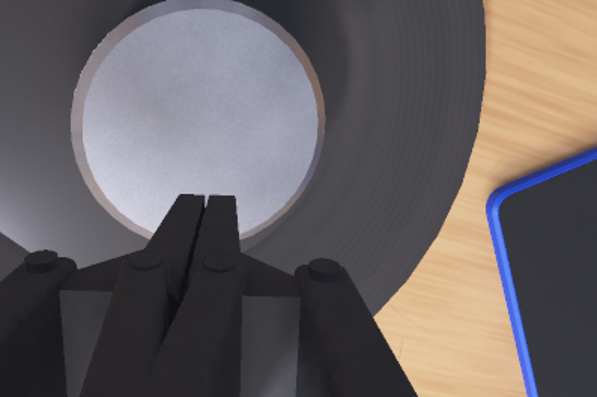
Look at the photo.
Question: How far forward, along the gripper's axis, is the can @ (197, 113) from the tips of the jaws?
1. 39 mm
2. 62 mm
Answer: 2. 62 mm

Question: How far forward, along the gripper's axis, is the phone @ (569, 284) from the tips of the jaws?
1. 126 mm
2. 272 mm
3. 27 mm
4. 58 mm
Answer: 1. 126 mm

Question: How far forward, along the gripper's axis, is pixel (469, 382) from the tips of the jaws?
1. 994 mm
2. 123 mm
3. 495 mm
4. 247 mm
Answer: 2. 123 mm

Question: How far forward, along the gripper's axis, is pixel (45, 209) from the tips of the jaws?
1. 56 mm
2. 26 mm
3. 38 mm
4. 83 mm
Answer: 4. 83 mm

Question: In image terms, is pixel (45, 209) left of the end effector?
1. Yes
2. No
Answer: 1. Yes

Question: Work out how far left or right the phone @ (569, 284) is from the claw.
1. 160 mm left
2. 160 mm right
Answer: 2. 160 mm right

